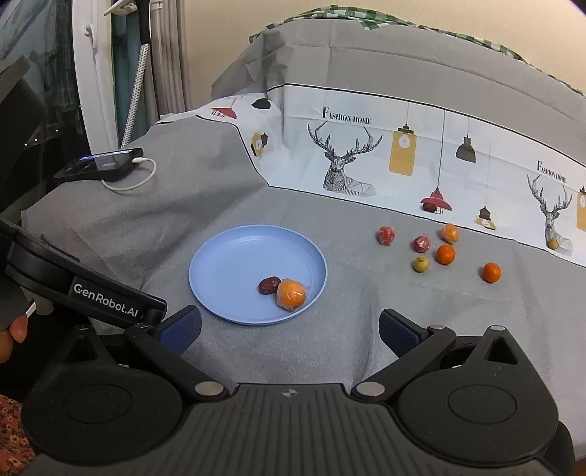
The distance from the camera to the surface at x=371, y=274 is 0.420 m.
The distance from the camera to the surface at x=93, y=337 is 0.071 m.
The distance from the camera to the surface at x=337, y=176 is 0.645 m.
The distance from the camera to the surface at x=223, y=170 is 0.495 m.
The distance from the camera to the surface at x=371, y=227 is 0.520 m.
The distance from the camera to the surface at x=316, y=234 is 0.498 m.
